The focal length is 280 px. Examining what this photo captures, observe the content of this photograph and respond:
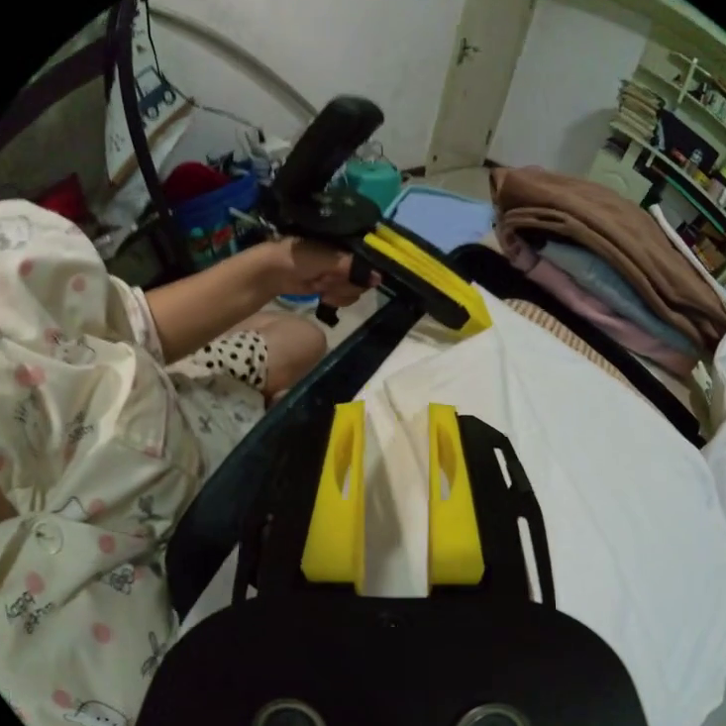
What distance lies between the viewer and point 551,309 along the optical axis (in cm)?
41.5

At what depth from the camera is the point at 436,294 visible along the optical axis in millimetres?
236

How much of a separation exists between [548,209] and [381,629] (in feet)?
1.568

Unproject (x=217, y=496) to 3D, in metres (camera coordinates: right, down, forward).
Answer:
(-0.120, 0.101, 0.194)

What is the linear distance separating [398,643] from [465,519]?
39 millimetres

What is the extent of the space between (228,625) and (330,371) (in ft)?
0.771

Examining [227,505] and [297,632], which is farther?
[227,505]

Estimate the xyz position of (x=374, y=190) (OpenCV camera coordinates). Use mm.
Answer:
(49, -1050, 1572)

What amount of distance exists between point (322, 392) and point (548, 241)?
0.398 m

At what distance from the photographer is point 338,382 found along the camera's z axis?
26.1cm

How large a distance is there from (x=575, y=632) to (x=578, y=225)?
0.465 metres

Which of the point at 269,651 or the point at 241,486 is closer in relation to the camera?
the point at 269,651

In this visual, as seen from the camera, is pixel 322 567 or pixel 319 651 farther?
pixel 322 567

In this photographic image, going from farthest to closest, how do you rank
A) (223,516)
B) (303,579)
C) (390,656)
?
(223,516) → (303,579) → (390,656)

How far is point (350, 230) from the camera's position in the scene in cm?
22.6

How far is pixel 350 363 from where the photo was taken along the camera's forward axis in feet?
0.906

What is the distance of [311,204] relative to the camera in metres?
0.229

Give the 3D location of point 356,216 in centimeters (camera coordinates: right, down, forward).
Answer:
(-0.8, -12.9, 23.5)

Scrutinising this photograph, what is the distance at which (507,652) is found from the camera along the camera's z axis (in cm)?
2.8

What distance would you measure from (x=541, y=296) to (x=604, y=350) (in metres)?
0.148

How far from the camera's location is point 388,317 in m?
0.310

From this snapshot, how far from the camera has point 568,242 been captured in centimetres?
34.3

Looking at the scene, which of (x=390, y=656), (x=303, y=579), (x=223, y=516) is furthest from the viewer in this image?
(x=223, y=516)
